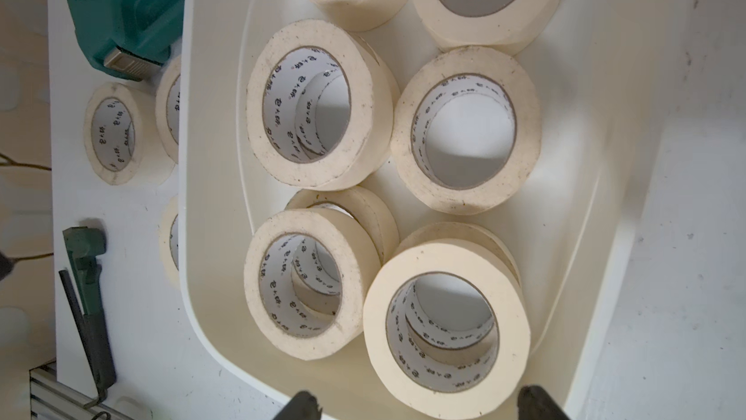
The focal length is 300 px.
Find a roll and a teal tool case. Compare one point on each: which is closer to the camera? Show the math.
Roll: at (473, 70), depth ≈ 22.5 cm
Teal tool case: at (126, 10), depth ≈ 31.9 cm
Depths: 22.5 < 31.9
Answer: roll
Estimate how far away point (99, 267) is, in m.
0.43
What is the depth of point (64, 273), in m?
0.45
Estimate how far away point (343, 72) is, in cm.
21.5
